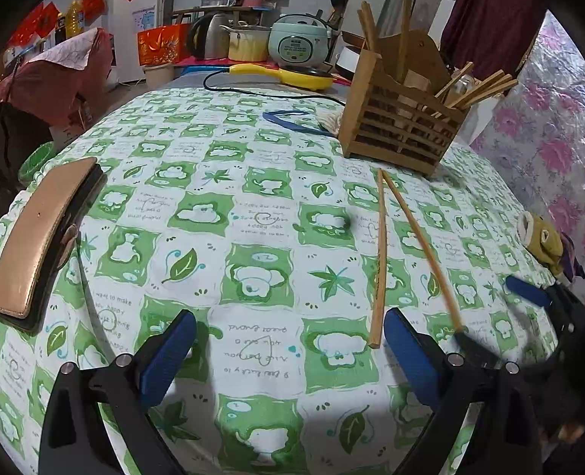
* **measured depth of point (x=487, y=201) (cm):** 30.8
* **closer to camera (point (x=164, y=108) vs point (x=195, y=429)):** point (x=195, y=429)
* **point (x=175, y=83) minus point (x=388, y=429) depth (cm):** 37.8
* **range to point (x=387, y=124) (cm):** 24.0
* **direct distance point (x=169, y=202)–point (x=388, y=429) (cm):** 22.0
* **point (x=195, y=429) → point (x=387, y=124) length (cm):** 32.3
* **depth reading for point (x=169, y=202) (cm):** 16.8
